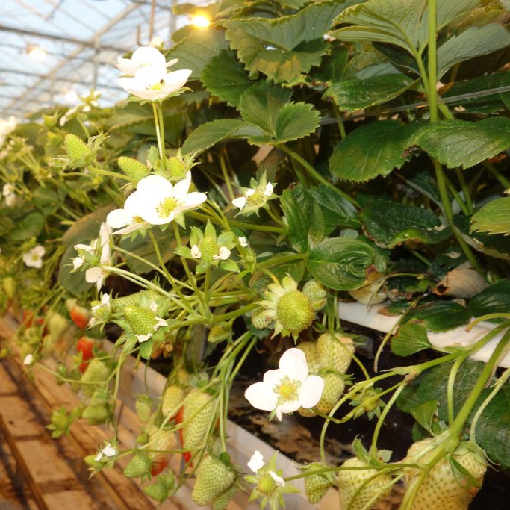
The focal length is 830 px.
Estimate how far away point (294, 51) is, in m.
0.501
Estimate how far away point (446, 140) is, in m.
0.394
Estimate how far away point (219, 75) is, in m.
0.514
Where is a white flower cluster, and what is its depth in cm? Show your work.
Location: (151, 75)
Edges: (116, 66), (185, 83)
Apparent span = √((185 − 116)² + (83 − 66)²) = 71 px
Real span ≈ 3.1 cm
Distance from the camera = focal length × real span / apparent span = 830 × 3.1 / 71 = 36.2 cm
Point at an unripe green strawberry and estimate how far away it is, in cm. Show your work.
Location: (197, 418)
Edges: (191, 449), (202, 391)
Apparent span = √((202 − 191)² + (449 − 391)²) = 59 px
Real span ≈ 3.3 cm
Distance from the camera = focal length × real span / apparent span = 830 × 3.3 / 59 = 46.4 cm
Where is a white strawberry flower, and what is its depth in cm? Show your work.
Location: (162, 199)
Edges: (108, 214), (204, 193)
Apparent span = √((204 − 108)² + (214 − 193)²) = 98 px
Real span ≈ 4.1 cm
Distance from the camera = focal length × real span / apparent span = 830 × 4.1 / 98 = 34.7 cm
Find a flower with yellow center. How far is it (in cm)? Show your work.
Location: (287, 386)
Edges: (251, 404), (318, 375)
Apparent span = √((318 − 251)² + (404 − 375)²) = 73 px
Real span ≈ 3.3 cm
Distance from the camera = focal length × real span / apparent span = 830 × 3.3 / 73 = 37.5 cm
